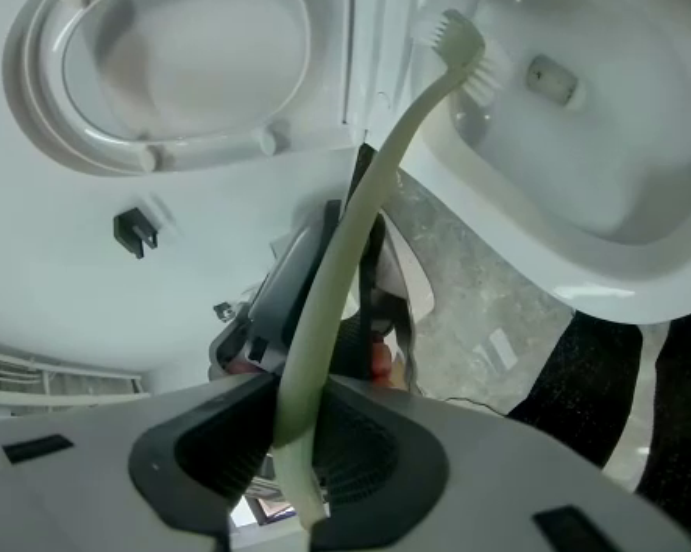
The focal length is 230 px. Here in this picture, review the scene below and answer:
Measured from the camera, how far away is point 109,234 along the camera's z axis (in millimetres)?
612

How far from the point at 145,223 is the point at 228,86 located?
69.9 centimetres

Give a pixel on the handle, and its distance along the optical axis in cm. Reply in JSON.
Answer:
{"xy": [298, 438], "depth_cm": 9.5}

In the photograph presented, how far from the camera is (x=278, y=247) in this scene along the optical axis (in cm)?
103.1

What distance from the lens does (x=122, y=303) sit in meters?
0.960

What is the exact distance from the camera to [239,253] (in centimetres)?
115.1

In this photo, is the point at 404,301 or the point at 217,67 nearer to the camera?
the point at 404,301

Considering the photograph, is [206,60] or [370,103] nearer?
[206,60]

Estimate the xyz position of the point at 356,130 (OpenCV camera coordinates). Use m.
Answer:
(0.027, -0.257, 0.381)

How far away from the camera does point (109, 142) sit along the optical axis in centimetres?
20.7

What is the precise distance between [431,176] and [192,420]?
0.389 m

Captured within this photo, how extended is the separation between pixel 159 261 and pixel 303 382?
1.154 meters

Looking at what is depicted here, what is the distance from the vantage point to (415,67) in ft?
0.854

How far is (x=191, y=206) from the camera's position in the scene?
746mm

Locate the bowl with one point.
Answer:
(610, 159)

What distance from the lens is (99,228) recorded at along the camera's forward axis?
56.2 cm

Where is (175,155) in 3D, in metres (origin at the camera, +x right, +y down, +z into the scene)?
(-0.261, -0.193, 0.283)

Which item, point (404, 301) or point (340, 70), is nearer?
point (404, 301)

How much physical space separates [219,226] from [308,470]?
102.9cm
